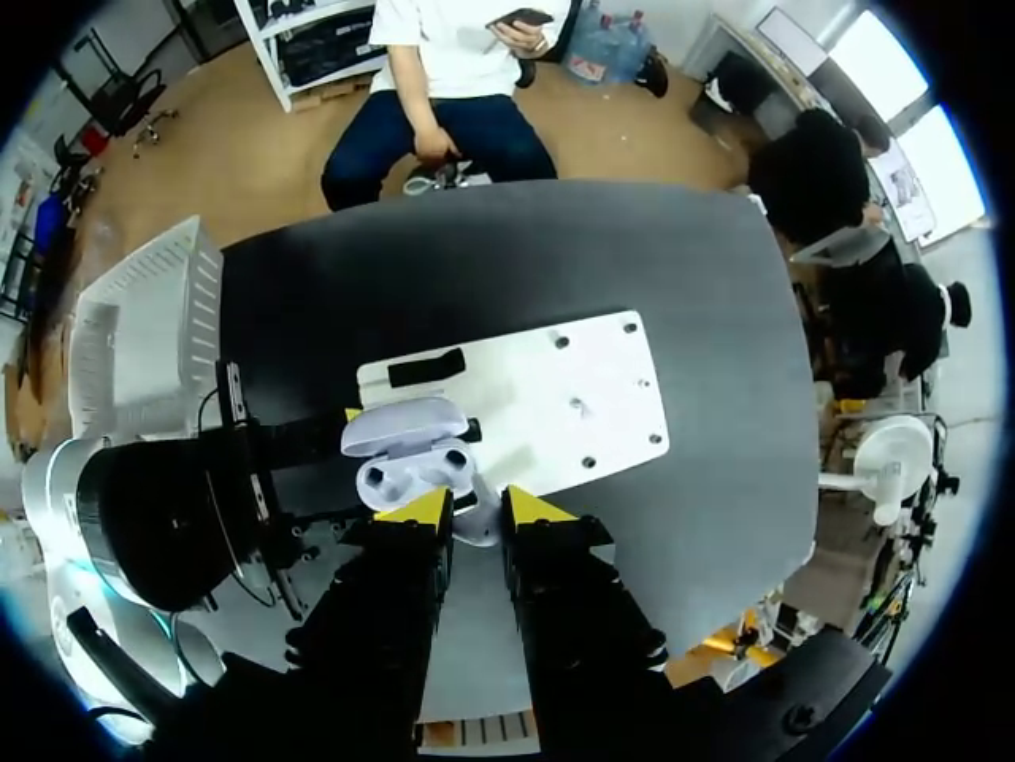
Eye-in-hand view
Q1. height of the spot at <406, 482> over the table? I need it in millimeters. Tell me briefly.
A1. Relative to the table, the height of the spot at <406, 482> is 188 millimeters.

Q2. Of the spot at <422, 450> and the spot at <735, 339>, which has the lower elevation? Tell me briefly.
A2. Of the spot at <422, 450> and the spot at <735, 339>, the spot at <735, 339> is lower.

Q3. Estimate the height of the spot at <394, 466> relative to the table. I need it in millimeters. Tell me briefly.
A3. Measured up from the table, the spot at <394, 466> is at 190 millimeters.

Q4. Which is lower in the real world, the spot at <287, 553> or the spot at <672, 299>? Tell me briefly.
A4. The one that's lower is the spot at <672, 299>.

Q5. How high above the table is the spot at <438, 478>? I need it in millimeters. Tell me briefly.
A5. Measured up from the table, the spot at <438, 478> is at 187 millimeters.

